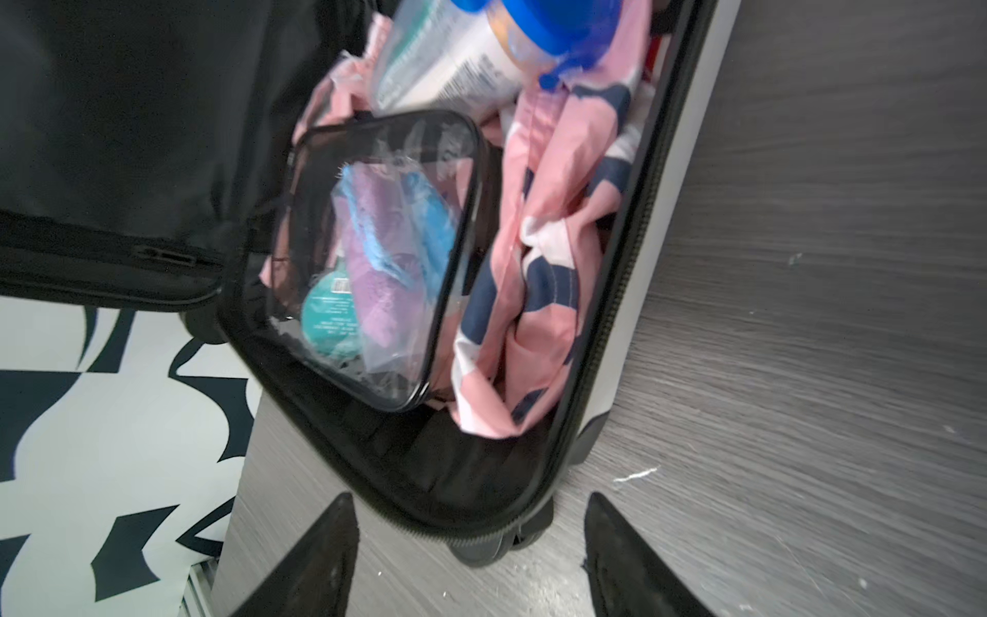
Q1. Asked which side of the luggage at (159, 95) the blue lid at (570, 26) is on, which answer would be a lie, right or left?
Options: left | right
A1. left

Q2. Would the luggage at (159, 95) be cut away before the middle if you cropped the photo bit by bit from its right side?
Options: no | yes
A2. no

